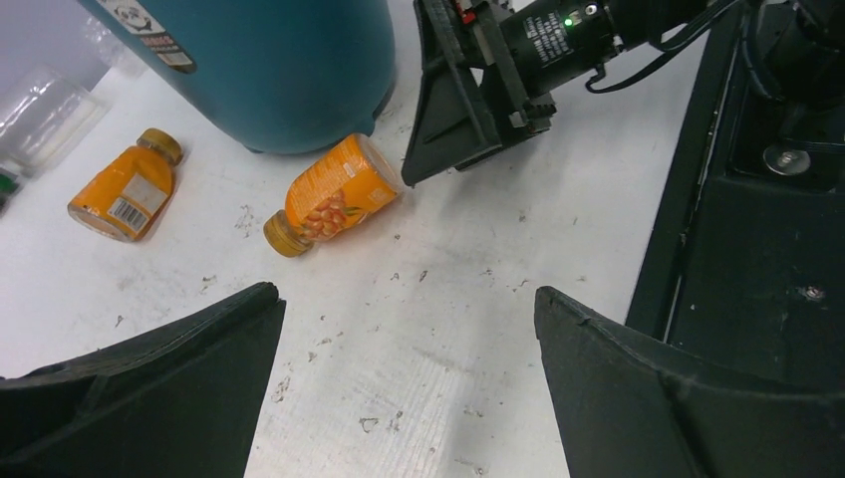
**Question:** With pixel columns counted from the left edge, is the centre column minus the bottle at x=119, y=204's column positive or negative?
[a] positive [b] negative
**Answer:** a

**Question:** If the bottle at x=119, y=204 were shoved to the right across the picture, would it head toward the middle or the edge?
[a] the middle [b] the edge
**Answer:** a

